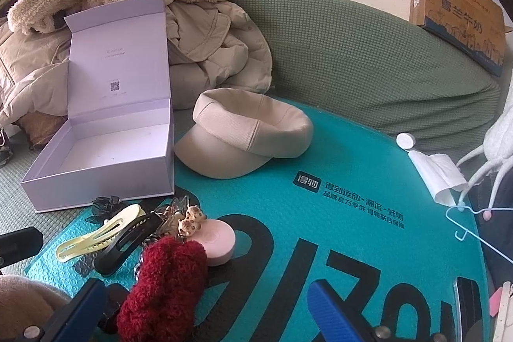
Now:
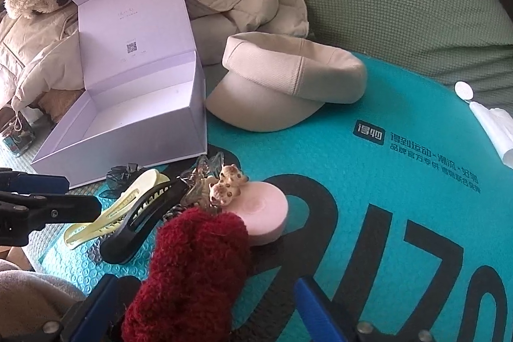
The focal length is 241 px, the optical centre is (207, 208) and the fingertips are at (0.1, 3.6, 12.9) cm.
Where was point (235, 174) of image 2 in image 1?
[198, 213]
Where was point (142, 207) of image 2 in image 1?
[128, 232]
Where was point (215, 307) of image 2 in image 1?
[186, 302]
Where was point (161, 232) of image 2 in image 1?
[148, 251]
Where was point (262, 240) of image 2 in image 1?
[215, 262]
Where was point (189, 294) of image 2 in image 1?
[169, 292]
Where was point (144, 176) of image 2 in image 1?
[127, 209]
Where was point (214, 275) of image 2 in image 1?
[185, 281]
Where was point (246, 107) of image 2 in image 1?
[208, 158]
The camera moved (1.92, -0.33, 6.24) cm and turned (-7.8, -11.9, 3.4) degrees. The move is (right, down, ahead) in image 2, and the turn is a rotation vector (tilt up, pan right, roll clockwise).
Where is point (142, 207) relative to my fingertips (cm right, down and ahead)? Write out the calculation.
Same point in image 1: (128, 232)
Lens distortion: too large to triangulate
Estimated depth ≈ 17.5 cm
Right of the camera = (x − centre x) × depth ÷ focal length = (142 − 207) × 17.5 ÷ 241 = -4.7 cm
Down from the camera = (y − centre y) × depth ÷ focal length = (207 − 208) × 17.5 ÷ 241 = -0.1 cm
From the fingertips = (right, down, depth) − fingertips = (-4.7, -0.1, 17.5) − (0.1, 3.6, 12.9) = (-4.8, -3.7, 4.6) cm
Between the fingers? no
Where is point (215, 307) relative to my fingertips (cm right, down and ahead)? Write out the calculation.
Same point in image 1: (186, 302)
Lens distortion: small
Corrected for the turn = (186, 302) rotated by (7.8, 11.9, -3.4) degrees = (241, 266)
Shift in y = 266 − 307 = -41 px
Pixels from centre = 266 − 208 = 58 px
Depth = (focal length × move down − pixels from centre × move ahead) ÷ shift = (241 × (-0.33) − 58 × 6.24) ÷ (-41) = (-79.53 − 361.92) ÷ (-41) = -441.45 ÷ (-41) = 10.8 cm
Right of the camera ≈ 0.4 cm
Down from the camera ≈ 4.8 cm
From the fingertips = (right, down, depth) − fingertips = (0.4, 4.8, 10.8) − (0.1, 3.6, 12.9) = (0.3, 1.2, -2.1) cm
Between the fingers? yes
